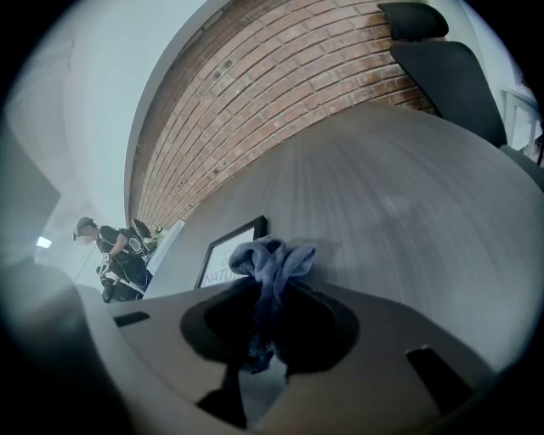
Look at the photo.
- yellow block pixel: Not in view.
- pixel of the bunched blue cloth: (270, 256)
